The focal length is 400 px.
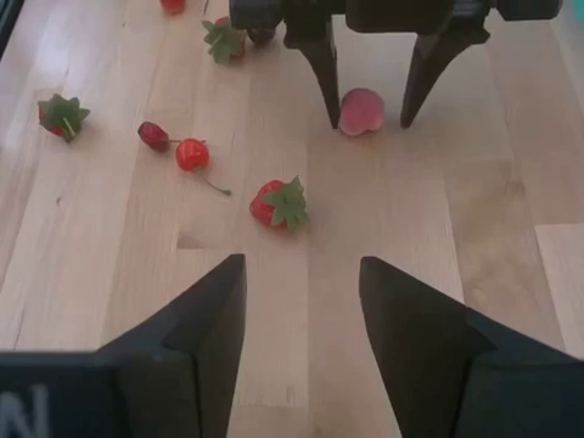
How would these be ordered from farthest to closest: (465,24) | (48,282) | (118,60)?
(118,60), (48,282), (465,24)

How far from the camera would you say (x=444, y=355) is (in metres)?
0.067

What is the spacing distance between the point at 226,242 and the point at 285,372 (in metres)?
0.095

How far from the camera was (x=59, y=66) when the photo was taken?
0.377m

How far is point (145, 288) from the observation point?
26.8 cm

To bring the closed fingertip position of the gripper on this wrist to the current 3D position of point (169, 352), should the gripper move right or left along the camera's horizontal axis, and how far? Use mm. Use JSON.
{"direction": "left", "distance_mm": 21}

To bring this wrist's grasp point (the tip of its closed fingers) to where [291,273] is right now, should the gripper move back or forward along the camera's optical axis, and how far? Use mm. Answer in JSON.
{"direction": "forward", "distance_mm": 150}

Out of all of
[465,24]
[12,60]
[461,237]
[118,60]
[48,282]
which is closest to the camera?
[465,24]

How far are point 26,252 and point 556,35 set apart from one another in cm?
44.0

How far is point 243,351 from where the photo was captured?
0.798 ft

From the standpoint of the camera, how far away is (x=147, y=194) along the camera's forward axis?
0.300 meters

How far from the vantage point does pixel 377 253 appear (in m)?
0.259

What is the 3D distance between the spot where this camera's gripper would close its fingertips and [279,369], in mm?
146

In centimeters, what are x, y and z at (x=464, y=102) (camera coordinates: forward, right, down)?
(29.7, 12.6, -8.5)

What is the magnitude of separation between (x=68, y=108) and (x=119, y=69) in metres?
0.070

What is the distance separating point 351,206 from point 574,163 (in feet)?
0.479

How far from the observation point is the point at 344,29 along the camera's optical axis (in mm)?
343

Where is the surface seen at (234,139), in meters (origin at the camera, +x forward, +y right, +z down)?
(0.311, -0.046, -0.063)

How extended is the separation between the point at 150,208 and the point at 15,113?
0.636 ft

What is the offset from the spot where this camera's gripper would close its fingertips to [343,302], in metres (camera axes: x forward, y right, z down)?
(0.139, 0.029, 0.033)

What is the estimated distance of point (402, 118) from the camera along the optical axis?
0.288 metres

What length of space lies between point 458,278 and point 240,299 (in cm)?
18.7

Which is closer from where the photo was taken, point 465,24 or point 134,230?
point 465,24

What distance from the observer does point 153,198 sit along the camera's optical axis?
29.8cm

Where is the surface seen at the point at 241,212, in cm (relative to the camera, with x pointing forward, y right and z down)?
(28.3, -3.7, -0.5)

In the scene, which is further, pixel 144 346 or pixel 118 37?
pixel 118 37

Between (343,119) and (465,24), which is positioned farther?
(343,119)
